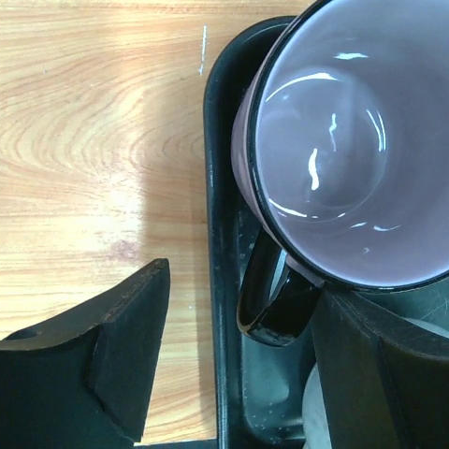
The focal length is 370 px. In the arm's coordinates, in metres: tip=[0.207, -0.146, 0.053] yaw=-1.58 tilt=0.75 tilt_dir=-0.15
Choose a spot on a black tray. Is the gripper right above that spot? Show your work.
Black tray: pixel (261, 379)
Where the gripper would land: (236, 273)
Gap right in the picture ≈ 0.020 m
Gap up in the picture ≈ -0.075 m
Picture right, in the arm's axes = (cos(yaw), sin(yaw)) = (cos(-1.58), sin(-1.58)) = (-0.009, -1.000)
Picture up, in the arm's axes = (-sin(yaw), cos(yaw)) = (1.000, -0.009)
Move = gap right * picture right + gap up * picture up = 0.020 * (-0.009, -1.000) + (-0.075) * (1.000, -0.009) = (-0.075, -0.019) m
New position = tip + move = (0.207, -0.146) + (-0.075, -0.019) = (0.132, -0.165) m
Distance to move = sqrt((-0.075)^2 + (-0.019)^2) = 0.077 m
Lined up (within 0.02 m)? 0.077 >= 0.02, so no
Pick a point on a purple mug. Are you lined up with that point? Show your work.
Purple mug: pixel (381, 145)
Where the gripper would land: (236, 273)
Gap right in the picture ≈ 0.071 m
Gap up in the picture ≈ 0.055 m
Picture right, in the arm's axes = (cos(yaw), sin(yaw)) = (cos(-1.58), sin(-1.58)) = (-0.009, -1.000)
Picture up, in the arm's axes = (-sin(yaw), cos(yaw)) = (1.000, -0.009)
Move = gap right * picture right + gap up * picture up = 0.071 * (-0.009, -1.000) + 0.055 * (1.000, -0.009) = (0.054, -0.071) m
New position = tip + move = (0.207, -0.146) + (0.054, -0.071) = (0.261, -0.217) m
Distance to move = sqrt(0.054^2 + (-0.071)^2) = 0.089 m
Lined up (within 0.02 m)? 0.089 >= 0.02, so no
